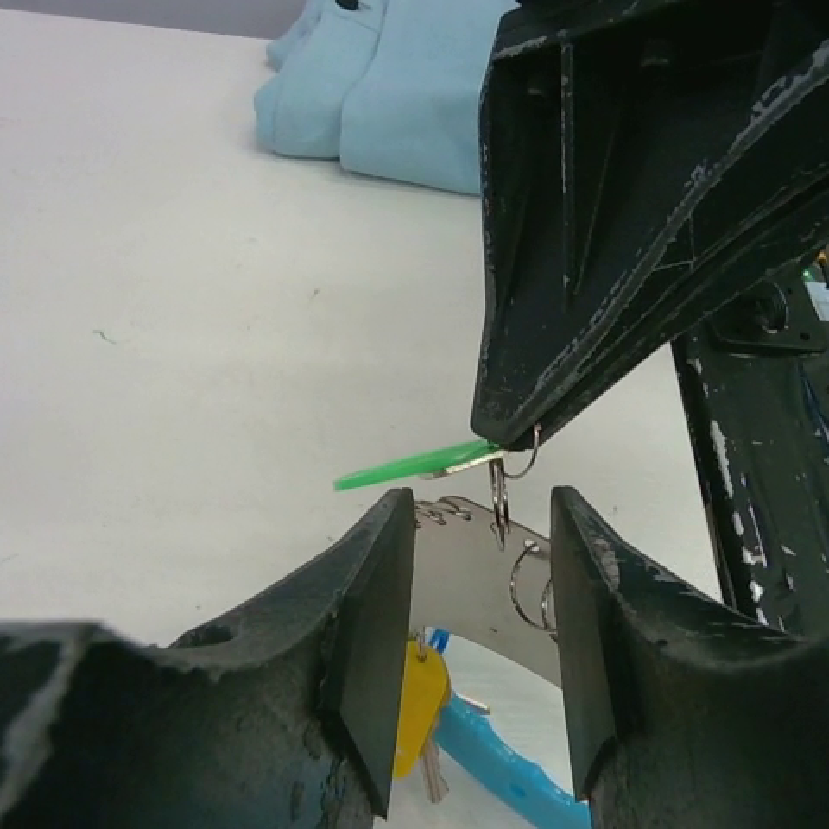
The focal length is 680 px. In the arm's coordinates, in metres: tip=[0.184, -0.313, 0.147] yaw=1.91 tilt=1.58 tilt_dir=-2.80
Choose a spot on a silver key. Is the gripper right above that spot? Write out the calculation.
Silver key: pixel (436, 784)
Going straight down, the gripper lands at: (462, 697)
Error right in the picture ≈ -0.008 m
Error up in the picture ≈ -0.032 m
Picture right, in the arm's axes = (cos(yaw), sin(yaw)) = (cos(1.91), sin(1.91)) = (-0.333, 0.943)
Picture up, in the arm's axes = (-sin(yaw), cos(yaw)) = (-0.943, -0.333)
Move = error right · picture right + error up · picture up = -0.008 · (-0.333, 0.943) + (-0.032) · (-0.943, -0.333) = (0.033, 0.003) m
New position = tip + move = (0.184, -0.313) + (0.033, 0.003) = (0.217, -0.310) m
Length of the move = √(0.033² + 0.003²) = 0.033 m
Lined up (within 0.02 m)? 0.033 ≥ 0.02, so no
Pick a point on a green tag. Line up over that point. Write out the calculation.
Green tag: pixel (442, 461)
Going straight down, the gripper lands at: (462, 697)
Error right in the picture ≈ -0.009 m
Error up in the picture ≈ 0.012 m
Picture right, in the arm's axes = (cos(yaw), sin(yaw)) = (cos(1.91), sin(1.91)) = (-0.333, 0.943)
Picture up, in the arm's axes = (-sin(yaw), cos(yaw)) = (-0.943, -0.333)
Move = error right · picture right + error up · picture up = -0.009 · (-0.333, 0.943) + 0.012 · (-0.943, -0.333) = (-0.008, -0.012) m
New position = tip + move = (0.184, -0.313) + (-0.008, -0.012) = (0.176, -0.325) m
Length of the move = √((-0.008)² + (-0.012)²) = 0.014 m
Already lined up (within 0.02 m)? 0.014 < 0.02, so yes
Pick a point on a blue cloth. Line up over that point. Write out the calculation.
Blue cloth: pixel (373, 90)
Going straight down, the gripper lands at: (462, 697)
Error right in the picture ≈ -0.068 m
Error up in the picture ≈ 0.371 m
Picture right, in the arm's axes = (cos(yaw), sin(yaw)) = (cos(1.91), sin(1.91)) = (-0.333, 0.943)
Picture up, in the arm's axes = (-sin(yaw), cos(yaw)) = (-0.943, -0.333)
Move = error right · picture right + error up · picture up = -0.068 · (-0.333, 0.943) + 0.371 · (-0.943, -0.333) = (-0.327, -0.188) m
New position = tip + move = (0.184, -0.313) + (-0.327, -0.188) = (-0.143, -0.501) m
Length of the move = √((-0.327)² + (-0.188)²) = 0.377 m
Already lined up (within 0.02 m)? 0.377 ≥ 0.02, so no
